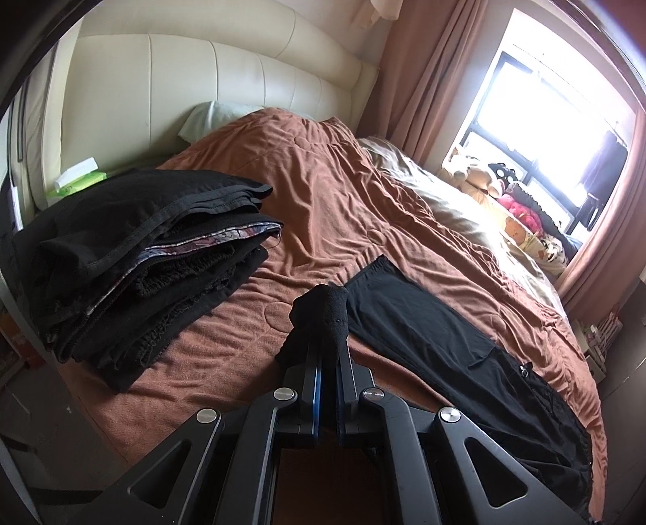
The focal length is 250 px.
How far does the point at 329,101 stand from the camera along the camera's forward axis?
1049mm

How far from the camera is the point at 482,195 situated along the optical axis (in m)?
1.253

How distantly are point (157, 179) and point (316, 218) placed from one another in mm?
379

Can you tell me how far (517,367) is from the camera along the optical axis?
1.346ft

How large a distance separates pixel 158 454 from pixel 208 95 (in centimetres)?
78.0

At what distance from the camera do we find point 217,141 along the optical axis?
0.483 m

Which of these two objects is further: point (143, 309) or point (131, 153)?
point (131, 153)

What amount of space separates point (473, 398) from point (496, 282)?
0.453 metres

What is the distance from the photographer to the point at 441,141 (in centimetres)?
122.1

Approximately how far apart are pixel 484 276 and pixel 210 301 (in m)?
0.705

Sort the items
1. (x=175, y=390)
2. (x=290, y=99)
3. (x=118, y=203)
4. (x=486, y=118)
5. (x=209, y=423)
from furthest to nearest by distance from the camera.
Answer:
(x=486, y=118) → (x=290, y=99) → (x=175, y=390) → (x=118, y=203) → (x=209, y=423)

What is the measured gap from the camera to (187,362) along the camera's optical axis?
230mm

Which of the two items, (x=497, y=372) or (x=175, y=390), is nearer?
(x=175, y=390)

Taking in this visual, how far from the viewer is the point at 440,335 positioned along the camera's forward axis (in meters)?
0.421

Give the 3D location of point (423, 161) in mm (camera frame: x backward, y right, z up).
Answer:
(-1338, 627, 747)

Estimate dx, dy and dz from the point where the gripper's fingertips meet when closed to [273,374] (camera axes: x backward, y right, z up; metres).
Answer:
(-0.135, -0.057, -0.072)

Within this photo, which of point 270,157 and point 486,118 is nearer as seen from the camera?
point 270,157

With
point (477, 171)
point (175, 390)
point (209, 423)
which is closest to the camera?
point (209, 423)

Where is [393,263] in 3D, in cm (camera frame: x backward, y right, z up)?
(-55.6, 16.1, 3.9)

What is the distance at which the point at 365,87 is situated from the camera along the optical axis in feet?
3.837

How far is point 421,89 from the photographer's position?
104.3cm

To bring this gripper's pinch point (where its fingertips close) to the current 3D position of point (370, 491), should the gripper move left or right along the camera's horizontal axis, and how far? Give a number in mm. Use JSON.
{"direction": "right", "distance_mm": 49}

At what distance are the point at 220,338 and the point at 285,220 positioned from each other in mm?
302

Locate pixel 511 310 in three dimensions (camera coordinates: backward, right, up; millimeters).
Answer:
(-570, 548, -89)

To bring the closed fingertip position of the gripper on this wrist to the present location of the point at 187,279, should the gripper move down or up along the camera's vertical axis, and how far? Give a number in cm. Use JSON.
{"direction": "up", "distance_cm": 3.5}

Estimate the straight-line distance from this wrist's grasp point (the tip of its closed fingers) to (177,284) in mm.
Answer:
149

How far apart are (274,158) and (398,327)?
441 mm
